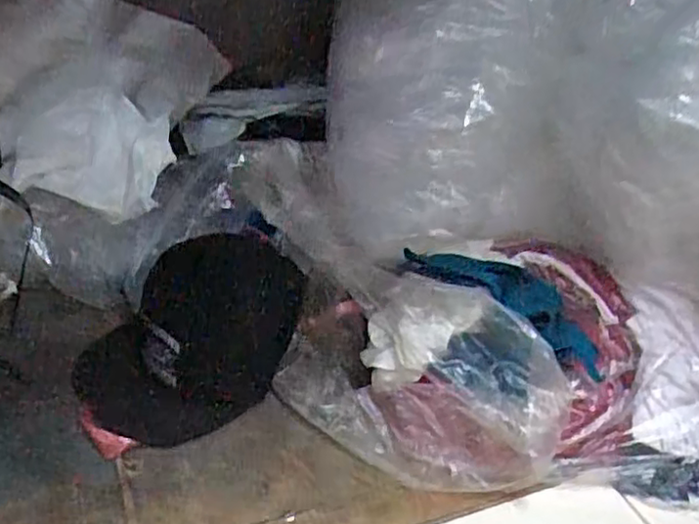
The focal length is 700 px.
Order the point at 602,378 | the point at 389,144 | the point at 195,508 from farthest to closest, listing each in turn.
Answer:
the point at 389,144 → the point at 602,378 → the point at 195,508

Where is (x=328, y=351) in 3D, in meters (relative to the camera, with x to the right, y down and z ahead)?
(-0.022, 0.093, 0.724)

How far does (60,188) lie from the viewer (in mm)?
744

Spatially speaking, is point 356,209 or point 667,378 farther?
point 356,209

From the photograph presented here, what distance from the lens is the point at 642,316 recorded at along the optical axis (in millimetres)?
704

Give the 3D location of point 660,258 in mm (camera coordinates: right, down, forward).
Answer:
(304, -3, 695)

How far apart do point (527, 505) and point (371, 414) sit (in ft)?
0.520

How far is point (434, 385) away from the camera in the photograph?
2.114 feet

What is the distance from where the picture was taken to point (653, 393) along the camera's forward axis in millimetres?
666

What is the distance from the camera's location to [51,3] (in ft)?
2.447

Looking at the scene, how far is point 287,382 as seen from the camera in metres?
0.696

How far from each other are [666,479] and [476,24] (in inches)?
20.81

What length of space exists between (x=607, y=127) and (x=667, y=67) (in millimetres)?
91

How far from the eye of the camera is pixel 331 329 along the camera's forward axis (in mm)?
751

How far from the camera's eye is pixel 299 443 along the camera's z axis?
653 millimetres

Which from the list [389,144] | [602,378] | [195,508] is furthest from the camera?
[389,144]

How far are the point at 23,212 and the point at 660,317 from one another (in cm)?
65.7

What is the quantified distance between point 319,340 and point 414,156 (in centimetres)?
22.1

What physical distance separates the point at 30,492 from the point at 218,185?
15.76 inches

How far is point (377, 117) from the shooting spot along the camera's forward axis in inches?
31.85

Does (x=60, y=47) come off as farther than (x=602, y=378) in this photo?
Yes

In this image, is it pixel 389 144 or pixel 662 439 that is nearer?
pixel 662 439

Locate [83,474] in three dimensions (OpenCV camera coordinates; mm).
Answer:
(-237, 190, 610)
